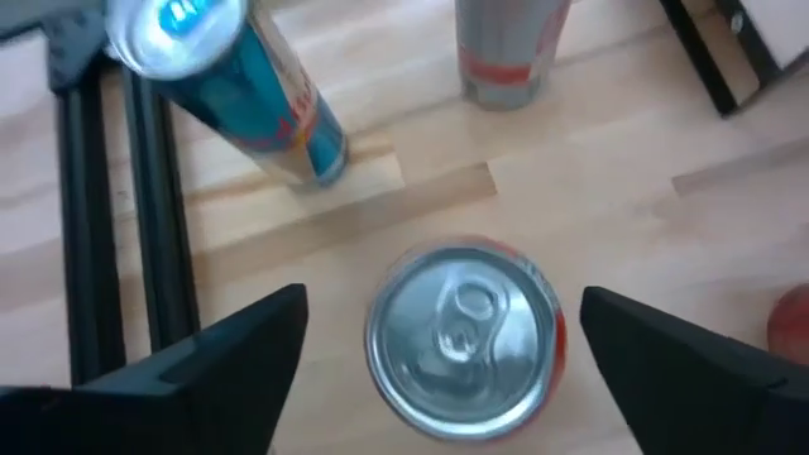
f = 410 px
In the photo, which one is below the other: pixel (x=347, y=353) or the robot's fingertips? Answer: Pixel (x=347, y=353).
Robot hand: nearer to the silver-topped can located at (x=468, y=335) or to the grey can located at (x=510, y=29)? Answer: The silver-topped can.
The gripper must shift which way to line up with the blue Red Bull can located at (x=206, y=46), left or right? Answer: Left.
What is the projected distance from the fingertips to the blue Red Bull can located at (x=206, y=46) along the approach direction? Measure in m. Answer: 0.056 m.
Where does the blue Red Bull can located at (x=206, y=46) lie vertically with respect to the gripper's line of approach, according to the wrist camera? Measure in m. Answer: Up by 0.068 m.
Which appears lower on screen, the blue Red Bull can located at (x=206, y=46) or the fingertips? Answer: The fingertips.
